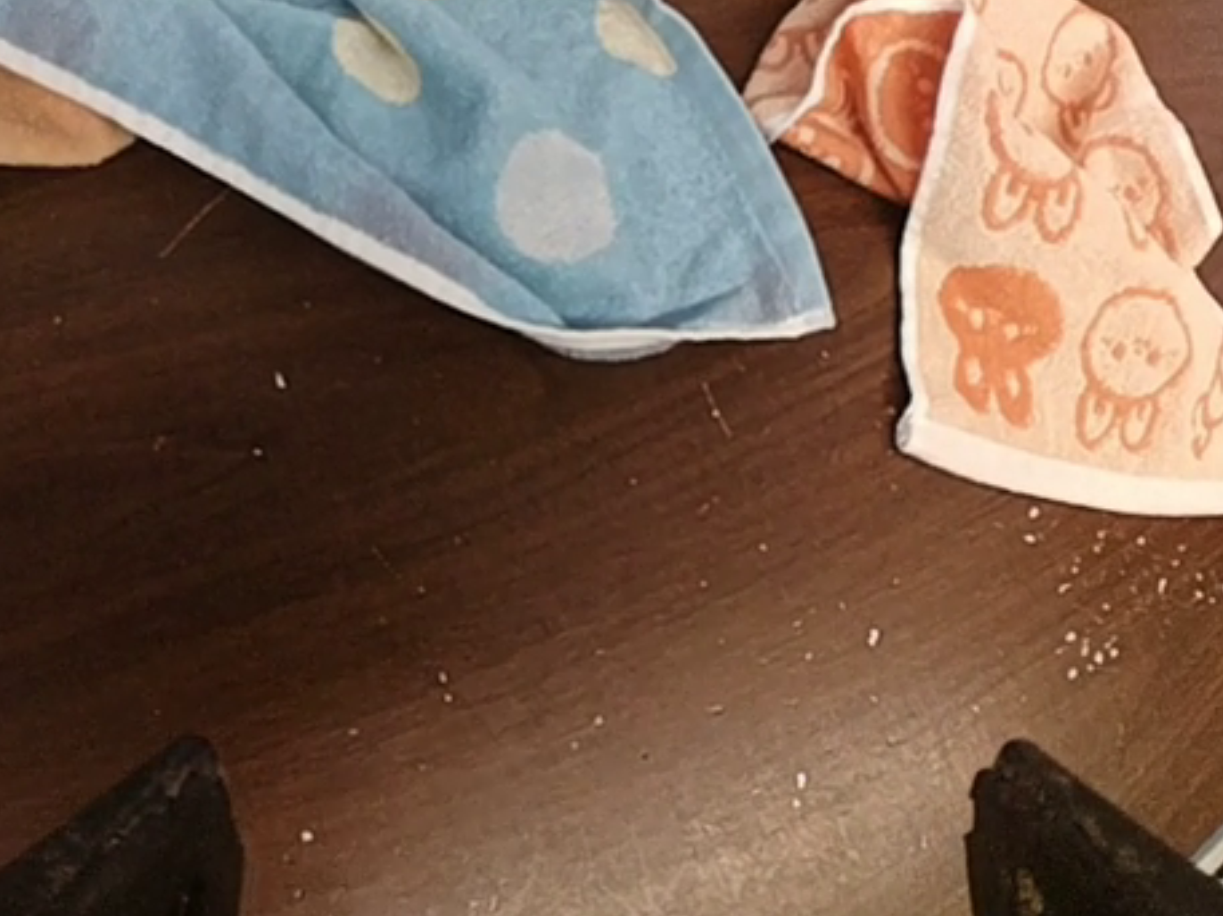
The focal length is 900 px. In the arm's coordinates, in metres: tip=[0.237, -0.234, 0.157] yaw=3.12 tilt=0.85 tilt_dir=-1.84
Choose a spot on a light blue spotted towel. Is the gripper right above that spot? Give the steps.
Light blue spotted towel: at (362, 36)
Going straight down, the gripper lands at: (459, 736)
Gap right in the image: about -0.045 m
Gap up in the image: about 0.203 m
Image right, in the arm's axes = (cos(yaw), sin(yaw)) = (cos(3.12), sin(3.12)) = (-1.000, 0.022)
Image up, in the arm's axes = (-sin(yaw), cos(yaw)) = (-0.022, -1.000)
Move = gap right * image right + gap up * image up = -0.045 * (-1.000, 0.022) + 0.203 * (-0.022, -1.000) = (0.041, -0.204) m
Target = tip + move = (0.237, -0.234) + (0.041, -0.204) = (0.278, -0.438) m
Distance to move = sqrt(0.041^2 + (-0.204)^2) = 0.208 m
Lined up (within 0.02 m)? 0.208 >= 0.02, so no
